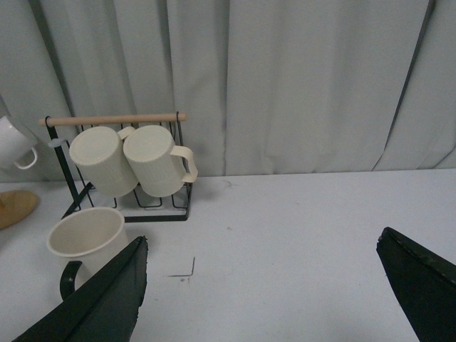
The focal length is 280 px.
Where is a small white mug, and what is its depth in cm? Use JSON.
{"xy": [90, 235], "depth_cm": 41.2}
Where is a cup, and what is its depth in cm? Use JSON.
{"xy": [151, 151], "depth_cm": 41.1}
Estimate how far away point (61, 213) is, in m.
0.538
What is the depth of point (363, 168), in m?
0.625
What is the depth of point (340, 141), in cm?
57.4
